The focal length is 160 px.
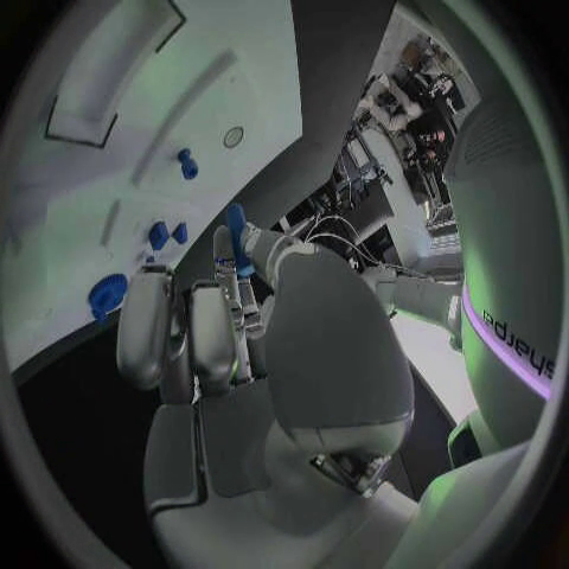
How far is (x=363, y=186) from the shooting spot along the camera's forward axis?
4.374 ft

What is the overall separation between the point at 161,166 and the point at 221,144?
56 mm

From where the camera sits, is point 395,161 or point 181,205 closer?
point 181,205

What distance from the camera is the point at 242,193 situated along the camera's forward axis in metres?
0.25

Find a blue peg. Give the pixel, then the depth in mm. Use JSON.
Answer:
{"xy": [187, 164], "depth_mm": 99}

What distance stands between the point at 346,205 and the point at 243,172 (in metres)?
1.48

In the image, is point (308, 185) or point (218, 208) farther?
point (308, 185)

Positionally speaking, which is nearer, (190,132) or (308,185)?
(190,132)

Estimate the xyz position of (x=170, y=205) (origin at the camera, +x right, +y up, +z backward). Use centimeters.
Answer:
(-11.7, 6.7, -13.8)

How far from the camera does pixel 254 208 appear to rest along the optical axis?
0.34 metres

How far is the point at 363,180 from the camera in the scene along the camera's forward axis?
132.6cm

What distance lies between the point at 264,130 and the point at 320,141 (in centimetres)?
16.2

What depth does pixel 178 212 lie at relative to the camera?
0.16 meters

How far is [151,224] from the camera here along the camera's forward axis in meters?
0.14

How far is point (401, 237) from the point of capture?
2.39 meters

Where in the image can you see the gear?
[108, 293]

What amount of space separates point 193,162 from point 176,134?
0.02 m

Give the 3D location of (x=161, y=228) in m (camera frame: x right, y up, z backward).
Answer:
(-0.129, 0.049, -0.142)

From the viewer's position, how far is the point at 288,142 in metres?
0.20

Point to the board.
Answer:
[71,189]
